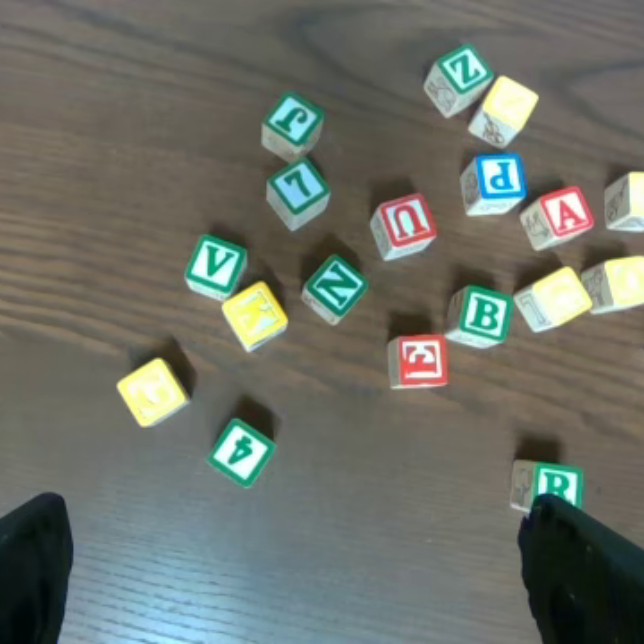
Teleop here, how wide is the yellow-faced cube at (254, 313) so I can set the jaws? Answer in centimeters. About 3.1 cm.
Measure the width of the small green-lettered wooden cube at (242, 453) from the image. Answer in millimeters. About 29 mm.
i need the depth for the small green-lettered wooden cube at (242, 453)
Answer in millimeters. About 335 mm.
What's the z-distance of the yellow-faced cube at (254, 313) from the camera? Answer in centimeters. About 35.0 cm.
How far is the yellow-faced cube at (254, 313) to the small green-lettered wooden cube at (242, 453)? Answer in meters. About 0.082 m.
